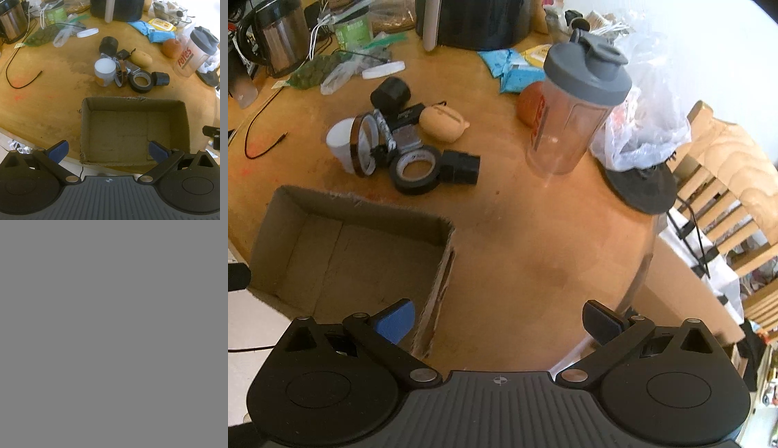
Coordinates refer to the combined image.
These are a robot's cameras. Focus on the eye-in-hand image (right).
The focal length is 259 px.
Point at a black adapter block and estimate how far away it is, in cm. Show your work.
Pixel: (460, 167)
Endpoints: (440, 165), (479, 170)
Size in pixels = √((479 − 440)² + (170 − 165)²) = 39 px
Real size ≈ 4.7 cm
Depth = focal length × real size ÷ size in pixels = 259 × 4.7 ÷ 39 = 31.2 cm
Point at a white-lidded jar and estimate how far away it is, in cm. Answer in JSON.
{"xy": [339, 140], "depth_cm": 26.8}
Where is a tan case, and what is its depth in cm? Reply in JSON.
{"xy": [443, 122], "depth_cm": 31.9}
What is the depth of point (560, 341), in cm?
27.8
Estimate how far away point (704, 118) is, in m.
0.300
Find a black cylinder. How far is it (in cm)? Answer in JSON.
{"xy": [390, 92], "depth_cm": 32.1}
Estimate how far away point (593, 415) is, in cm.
4.2
